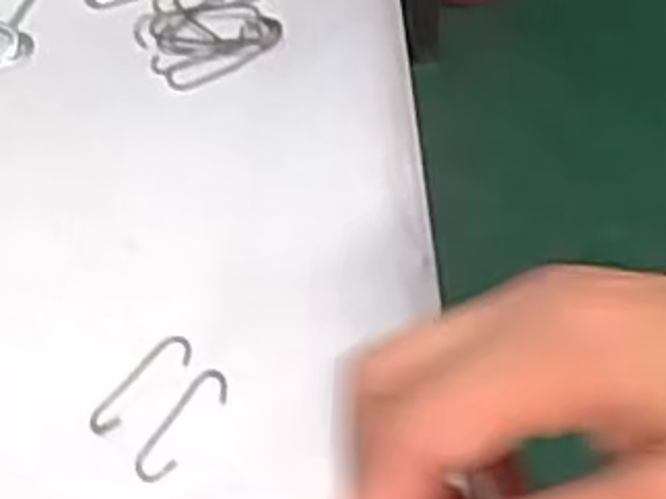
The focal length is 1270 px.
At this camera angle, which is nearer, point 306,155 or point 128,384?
point 128,384

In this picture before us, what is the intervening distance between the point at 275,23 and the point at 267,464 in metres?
0.18

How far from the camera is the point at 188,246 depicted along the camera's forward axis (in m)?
0.44

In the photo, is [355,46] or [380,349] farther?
[355,46]

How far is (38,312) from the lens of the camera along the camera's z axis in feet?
1.40

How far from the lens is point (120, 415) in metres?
0.40

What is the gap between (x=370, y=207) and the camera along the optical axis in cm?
43.8

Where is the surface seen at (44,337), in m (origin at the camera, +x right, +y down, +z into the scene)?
(-0.096, 0.029, 0.420)

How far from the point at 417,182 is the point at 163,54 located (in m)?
0.11

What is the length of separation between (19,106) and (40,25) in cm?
3.9

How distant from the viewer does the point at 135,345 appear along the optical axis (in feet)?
1.36

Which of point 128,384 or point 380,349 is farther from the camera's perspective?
point 128,384

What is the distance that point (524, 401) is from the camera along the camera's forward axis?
24.6 cm

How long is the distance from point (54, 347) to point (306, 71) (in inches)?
5.51

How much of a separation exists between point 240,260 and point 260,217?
0.02 metres

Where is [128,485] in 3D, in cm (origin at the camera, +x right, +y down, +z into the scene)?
(-6.2, 7.1, 38.5)

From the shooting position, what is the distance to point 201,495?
381mm

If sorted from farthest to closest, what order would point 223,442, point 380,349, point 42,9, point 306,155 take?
point 42,9 > point 306,155 > point 223,442 > point 380,349

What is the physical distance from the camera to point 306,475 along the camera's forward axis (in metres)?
0.38

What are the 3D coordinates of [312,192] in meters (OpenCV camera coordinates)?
(-0.007, -0.020, 0.443)

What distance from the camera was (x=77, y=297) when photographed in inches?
16.85

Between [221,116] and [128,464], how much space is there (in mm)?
140

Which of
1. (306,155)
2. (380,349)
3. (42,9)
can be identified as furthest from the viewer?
(42,9)
